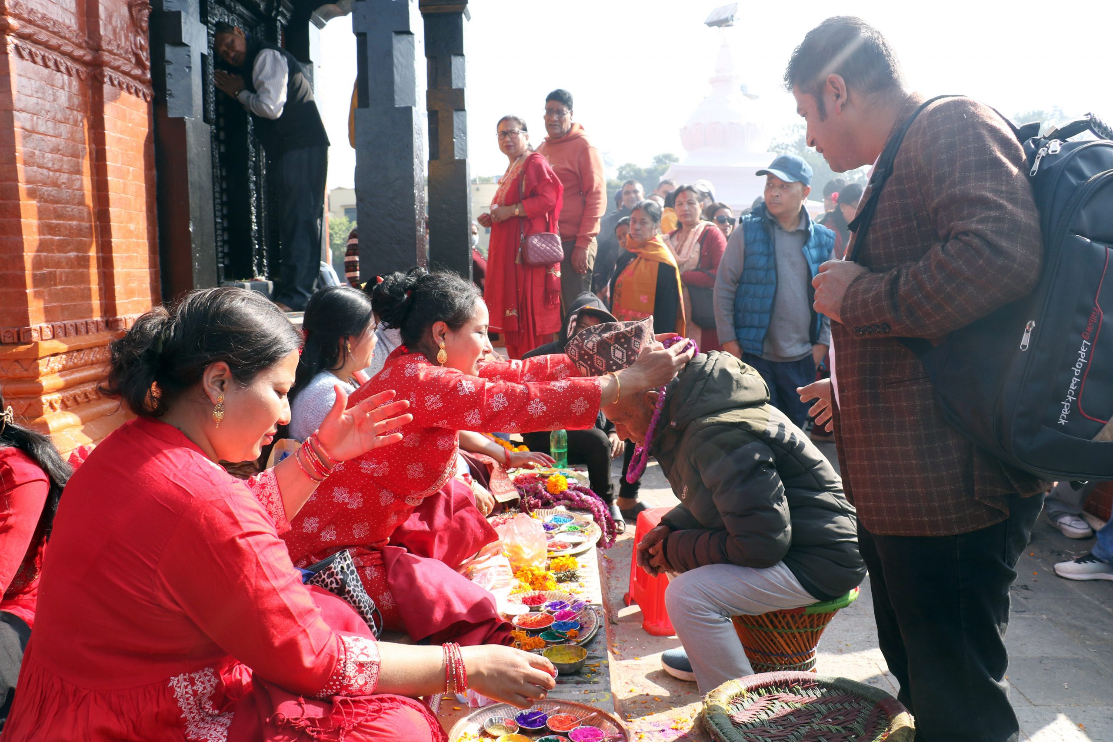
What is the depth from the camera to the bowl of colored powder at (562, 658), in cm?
240.4
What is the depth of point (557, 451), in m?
4.58
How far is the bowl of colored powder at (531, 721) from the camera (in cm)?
204.1
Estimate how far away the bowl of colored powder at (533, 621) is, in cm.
257.8
